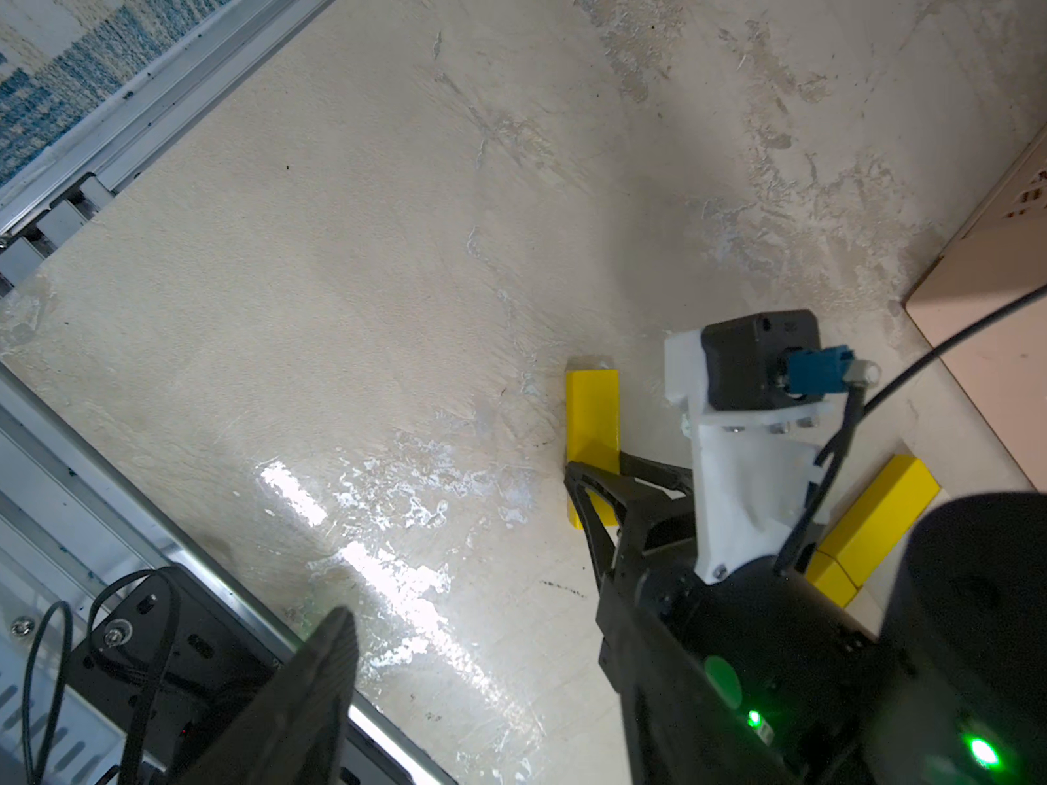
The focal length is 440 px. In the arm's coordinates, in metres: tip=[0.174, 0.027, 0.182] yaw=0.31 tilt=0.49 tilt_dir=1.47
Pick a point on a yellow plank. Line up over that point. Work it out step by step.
Yellow plank: pixel (892, 502)
Spot straight below the gripper: (442, 468)
Gap right in the picture ~ 0.305 m
Gap up in the picture ~ -0.032 m
Picture right, in the arm's axes = (cos(yaw), sin(yaw)) = (cos(0.31), sin(0.31)) = (0.952, 0.305)
Picture up, in the arm's axes = (-sin(yaw), cos(yaw)) = (-0.305, 0.952)
Move = gap right * picture right + gap up * picture up = 0.305 * (0.952, 0.305) + (-0.032) * (-0.305, 0.952) = (0.300, 0.063) m
Goal = tip + move = (0.174, 0.027) + (0.300, 0.063) = (0.474, 0.090) m
Distance to move = sqrt(0.300**2 + 0.063**2) = 0.307 m
Lined up before moving (within 0.02 m)? 0.307 >= 0.02, so no
